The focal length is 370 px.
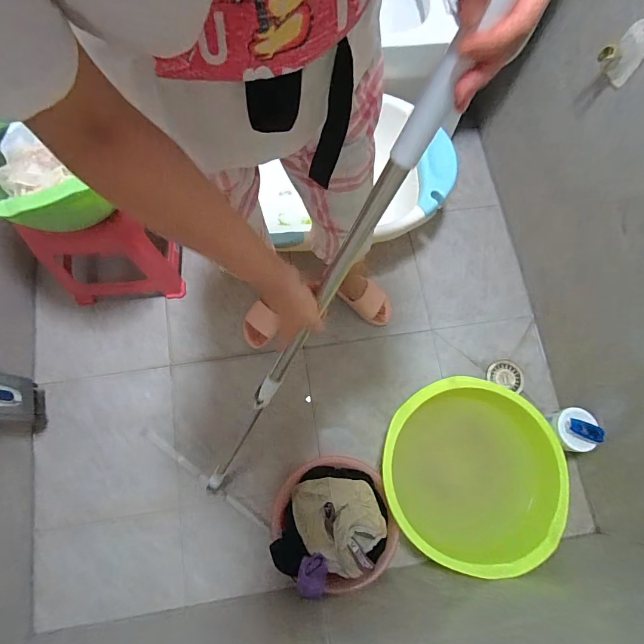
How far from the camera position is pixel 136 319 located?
1.129 m

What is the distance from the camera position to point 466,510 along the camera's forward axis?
94.5 cm

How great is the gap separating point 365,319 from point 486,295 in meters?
0.388

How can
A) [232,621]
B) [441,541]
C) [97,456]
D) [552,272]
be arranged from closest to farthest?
[232,621]
[441,541]
[97,456]
[552,272]

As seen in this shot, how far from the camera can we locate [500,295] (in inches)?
46.62

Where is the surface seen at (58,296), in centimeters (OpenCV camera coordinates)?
(-77.6, -6.7, 109.5)

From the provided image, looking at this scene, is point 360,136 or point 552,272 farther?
point 552,272

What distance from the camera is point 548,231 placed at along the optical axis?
117.8 cm

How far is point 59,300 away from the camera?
1.093 metres

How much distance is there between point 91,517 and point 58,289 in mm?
662

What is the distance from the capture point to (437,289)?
46.96 inches

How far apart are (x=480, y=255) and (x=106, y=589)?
4.671ft

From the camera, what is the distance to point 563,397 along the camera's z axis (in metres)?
1.070

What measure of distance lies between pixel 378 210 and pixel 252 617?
906 mm

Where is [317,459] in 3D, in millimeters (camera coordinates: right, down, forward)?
(-14, 394, 1023)

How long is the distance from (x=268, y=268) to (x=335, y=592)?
798mm

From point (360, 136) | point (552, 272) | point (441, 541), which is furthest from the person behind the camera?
point (552, 272)

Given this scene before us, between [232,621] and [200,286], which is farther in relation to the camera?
[200,286]

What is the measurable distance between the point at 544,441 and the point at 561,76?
90.4cm

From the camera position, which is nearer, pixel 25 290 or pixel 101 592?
pixel 101 592

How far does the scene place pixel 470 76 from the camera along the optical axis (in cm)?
28.7

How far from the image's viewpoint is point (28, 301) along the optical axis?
1.104 metres

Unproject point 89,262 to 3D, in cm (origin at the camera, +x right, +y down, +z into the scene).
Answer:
(-72.6, -17.6, 117.3)
